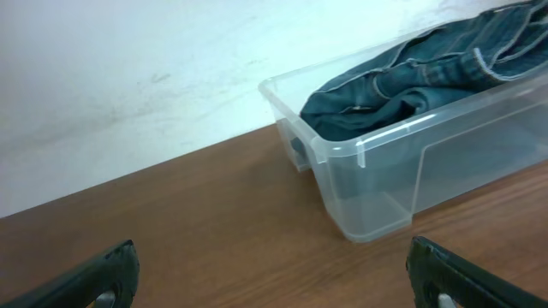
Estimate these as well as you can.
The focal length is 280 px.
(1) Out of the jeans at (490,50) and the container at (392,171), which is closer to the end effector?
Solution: the container
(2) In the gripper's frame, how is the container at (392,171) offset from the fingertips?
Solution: right: 110 mm; down: 56 mm; forward: 154 mm
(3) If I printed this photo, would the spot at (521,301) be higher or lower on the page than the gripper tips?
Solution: lower
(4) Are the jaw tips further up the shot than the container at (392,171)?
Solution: no
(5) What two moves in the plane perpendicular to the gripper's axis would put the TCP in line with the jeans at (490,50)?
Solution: right: 200 mm; up: 47 mm
